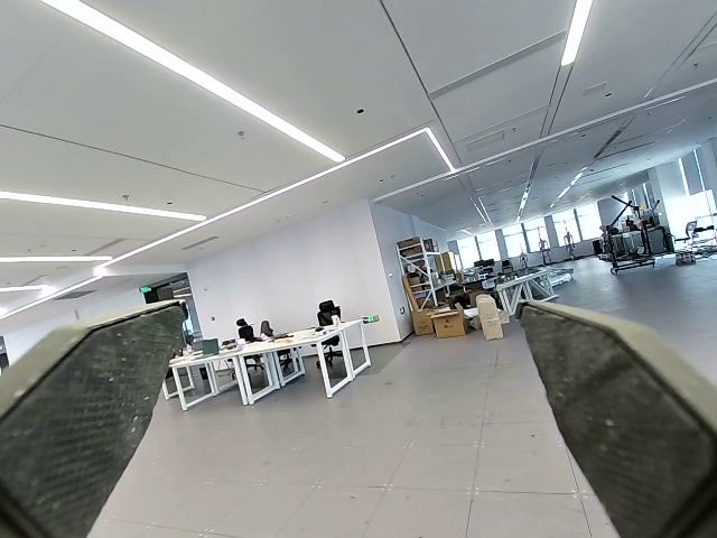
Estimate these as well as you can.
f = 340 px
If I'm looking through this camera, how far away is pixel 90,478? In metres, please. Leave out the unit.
0.061
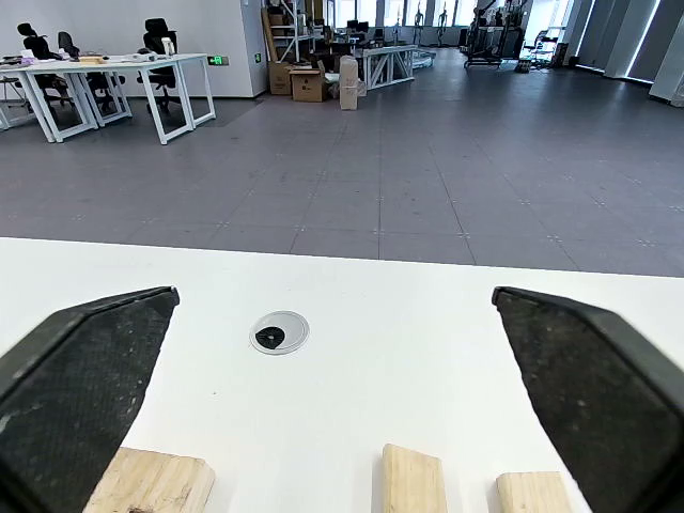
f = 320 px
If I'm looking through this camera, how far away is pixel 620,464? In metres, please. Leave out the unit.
0.053
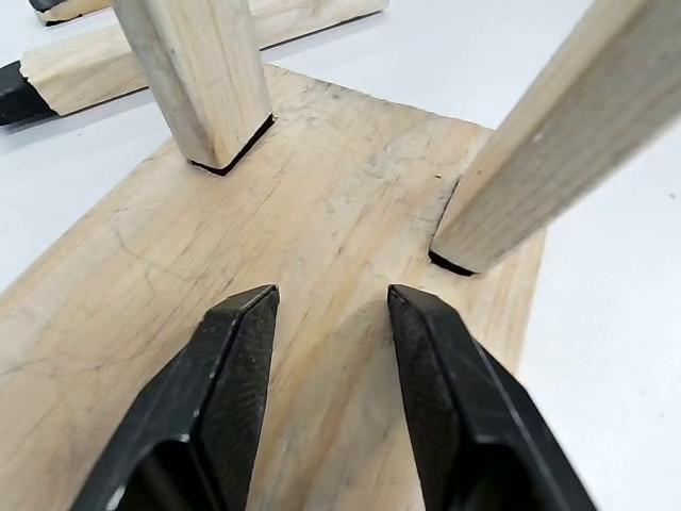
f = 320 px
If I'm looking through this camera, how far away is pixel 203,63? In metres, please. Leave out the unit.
0.109
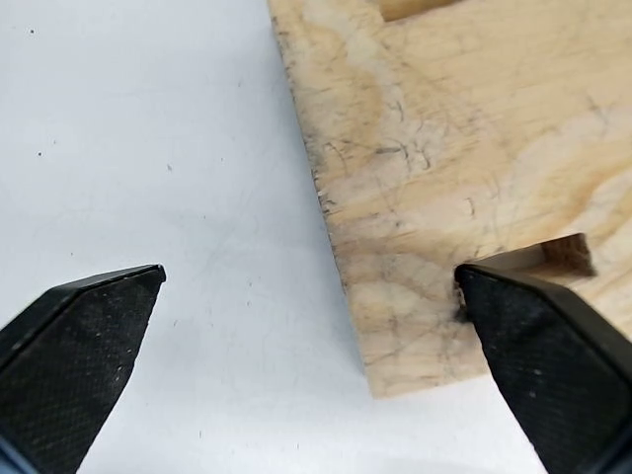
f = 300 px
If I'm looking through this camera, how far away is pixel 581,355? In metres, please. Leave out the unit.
0.054
